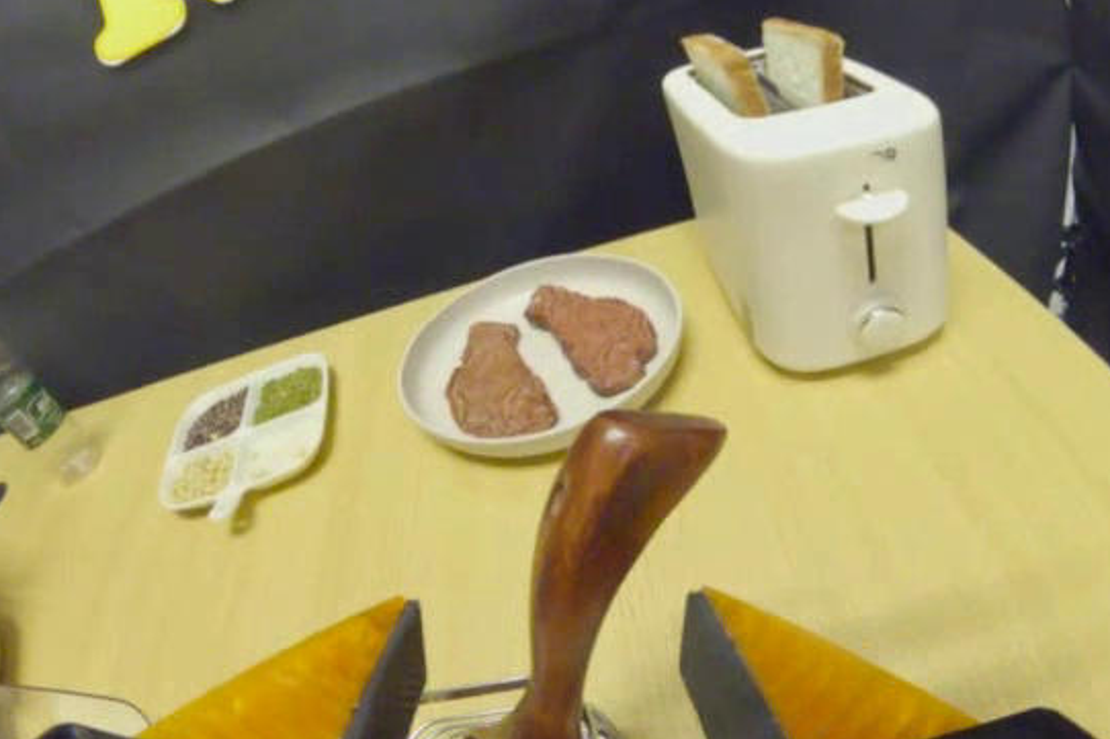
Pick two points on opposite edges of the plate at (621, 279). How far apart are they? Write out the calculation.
True span ≈ 20.8 cm
Edges: (417, 423), (668, 284)
Span in the image = sqrt((668 - 417)^2 + (423 - 284)^2) = 287 px
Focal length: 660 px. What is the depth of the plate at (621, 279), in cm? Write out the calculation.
Distance from the camera = focal length * true span / span in the image = 660 * 20.8 / 287 = 47.8 cm
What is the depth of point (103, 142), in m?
0.577
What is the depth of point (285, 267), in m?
0.675
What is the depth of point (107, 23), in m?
0.507
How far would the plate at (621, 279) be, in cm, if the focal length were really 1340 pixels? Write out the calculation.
Distance from the camera = focal length * true span / span in the image = 1340 * 20.8 / 287 = 97.1 cm
